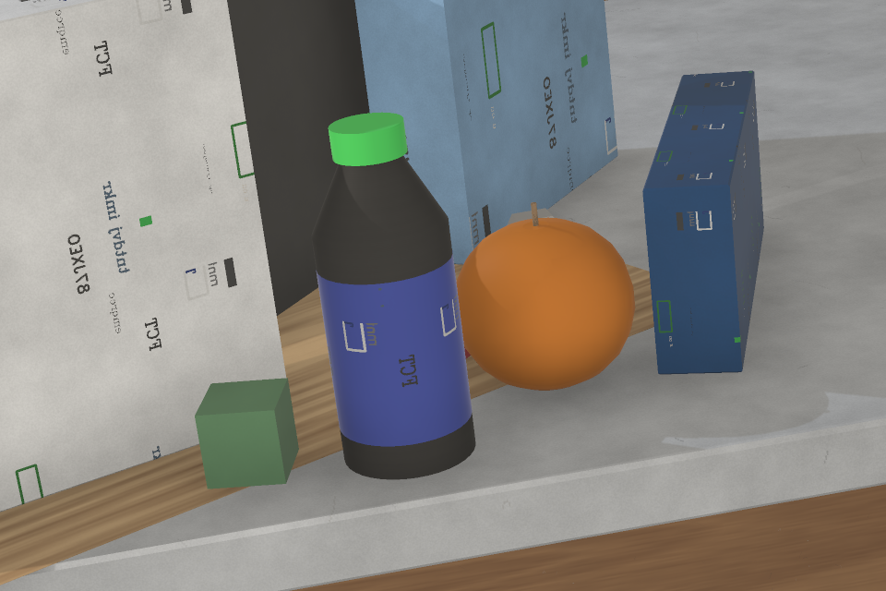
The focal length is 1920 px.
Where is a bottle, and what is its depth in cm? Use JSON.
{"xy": [390, 308], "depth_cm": 75.7}
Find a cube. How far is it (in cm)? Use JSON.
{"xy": [247, 433], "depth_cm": 78.5}
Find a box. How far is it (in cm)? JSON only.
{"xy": [705, 224], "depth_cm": 82.3}
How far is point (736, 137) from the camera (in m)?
0.880
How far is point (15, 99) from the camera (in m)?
0.759
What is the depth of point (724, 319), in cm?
83.7
